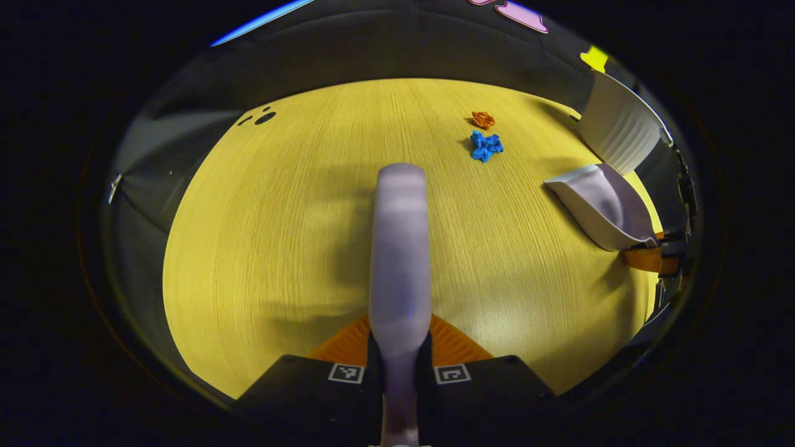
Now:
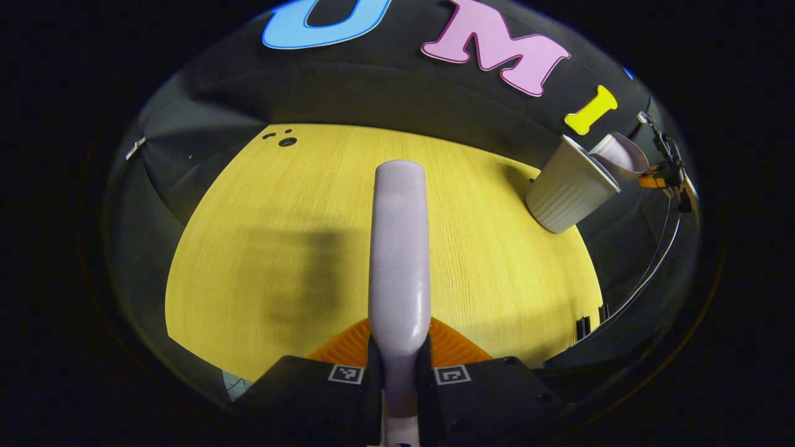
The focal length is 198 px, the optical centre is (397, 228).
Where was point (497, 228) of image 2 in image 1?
hidden
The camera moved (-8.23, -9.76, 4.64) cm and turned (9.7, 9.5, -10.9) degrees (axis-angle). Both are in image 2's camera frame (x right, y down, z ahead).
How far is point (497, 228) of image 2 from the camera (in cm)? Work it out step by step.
Match in image 1: hidden, so can't triangulate
Estimated depth: about 39.5 cm
